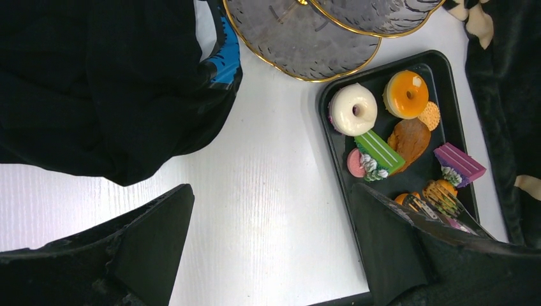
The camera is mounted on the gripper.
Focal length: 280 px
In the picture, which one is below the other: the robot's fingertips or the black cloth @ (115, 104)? the robot's fingertips
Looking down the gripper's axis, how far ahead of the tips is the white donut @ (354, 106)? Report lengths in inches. 8.3 in
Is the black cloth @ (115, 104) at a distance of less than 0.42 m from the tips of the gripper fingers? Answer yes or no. yes
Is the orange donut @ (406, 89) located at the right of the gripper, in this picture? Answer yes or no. yes
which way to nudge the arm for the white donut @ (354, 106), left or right right
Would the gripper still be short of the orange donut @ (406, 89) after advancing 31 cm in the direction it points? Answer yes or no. no
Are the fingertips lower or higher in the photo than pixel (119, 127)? lower
